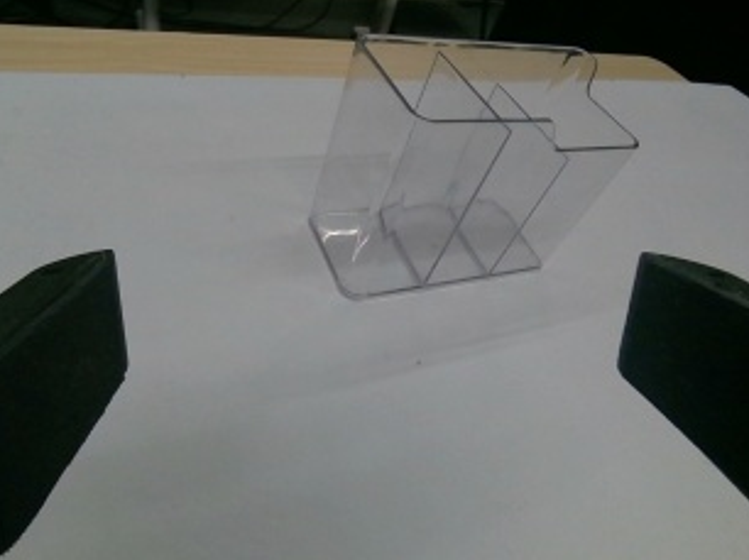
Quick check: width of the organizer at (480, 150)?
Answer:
135 mm.
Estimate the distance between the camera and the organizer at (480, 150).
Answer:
203 mm.
